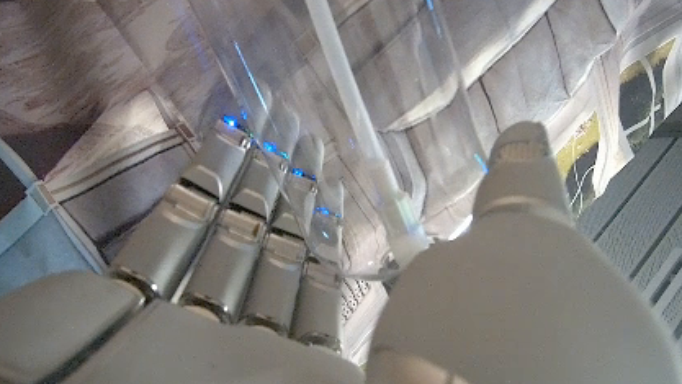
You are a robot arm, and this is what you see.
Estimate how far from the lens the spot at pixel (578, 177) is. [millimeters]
781 mm from the camera.
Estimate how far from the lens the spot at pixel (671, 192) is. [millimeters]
1713 mm from the camera.
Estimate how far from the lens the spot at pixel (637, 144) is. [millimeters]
930 mm from the camera.
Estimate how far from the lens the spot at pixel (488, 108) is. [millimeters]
594 mm from the camera.
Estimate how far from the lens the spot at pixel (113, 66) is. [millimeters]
417 mm from the camera.
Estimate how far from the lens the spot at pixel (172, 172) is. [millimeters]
452 mm from the camera.
